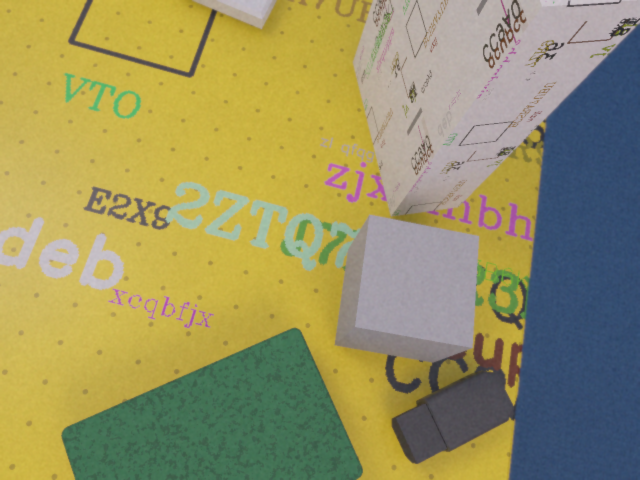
Input: Give the range difference of the cube at (408,290) relative to the spot at pixel (557,9).
A: 4.5 inches
B: 3.2 inches
C: 2.3 inches
Output: B
Input: How far into the scene is the spot at pixel (148,313), counting from the camera?
A: 5.6 inches
B: 10.6 inches
Output: B
Input: In this image, which is closer: the spot at pixel (379,169) or the plug at (453,416)?
A: the spot at pixel (379,169)
B: the plug at (453,416)
Output: B
